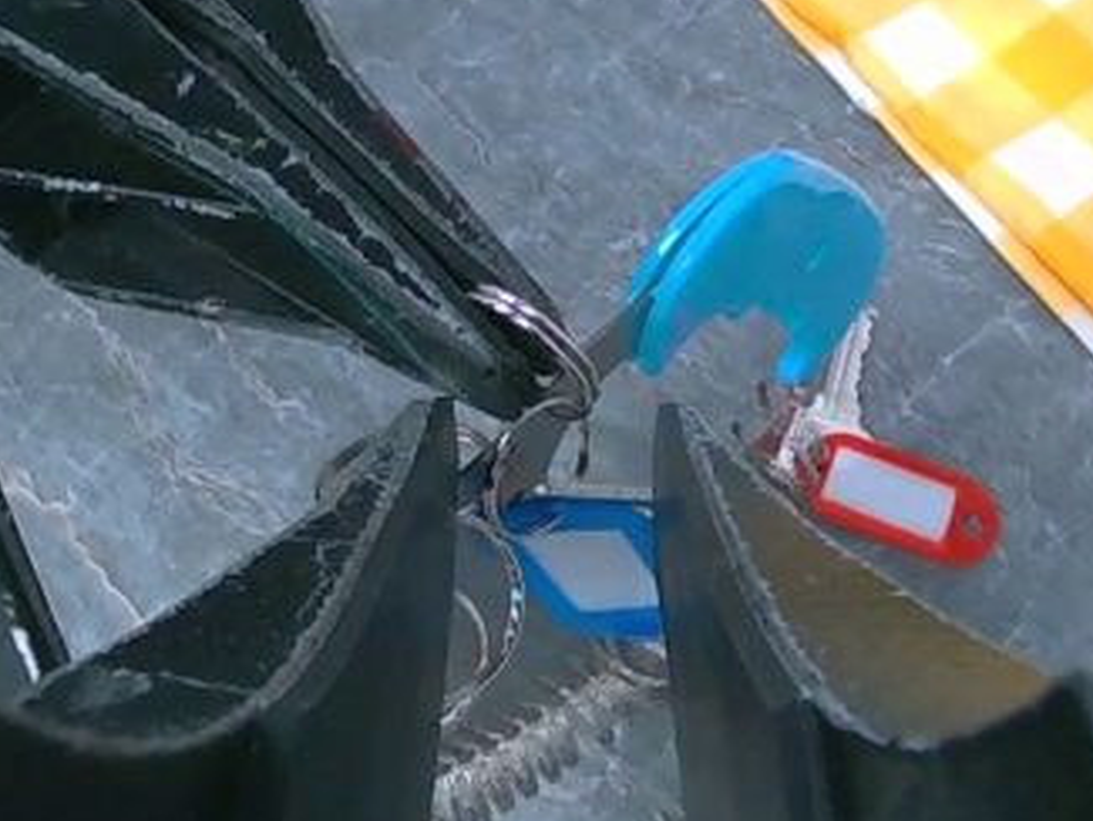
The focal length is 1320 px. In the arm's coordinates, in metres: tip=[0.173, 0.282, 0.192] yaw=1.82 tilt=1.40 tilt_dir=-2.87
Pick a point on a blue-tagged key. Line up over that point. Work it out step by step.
Blue-tagged key: pixel (583, 540)
Where the gripper would land: (583, 508)
Offset right in the picture ≈ -0.001 m
Offset up in the picture ≈ -0.003 m
Picture right, in the arm's axes = (cos(yaw), sin(yaw)) = (cos(1.82), sin(1.82)) = (-0.247, 0.969)
Picture up, in the arm's axes = (-sin(yaw), cos(yaw)) = (-0.969, -0.247)
Move = offset right · picture right + offset up · picture up = -0.001 · (-0.247, 0.969) + (-0.003) · (-0.969, -0.247) = (0.003, 0.000) m
New position = tip + move = (0.173, 0.282) + (0.003, 0.000) = (0.176, 0.282) m
Length of the move = √(0.003² + 0.000²) = 0.003 m
Lined up to begin with (within 0.02 m)? 0.003 < 0.02, so yes
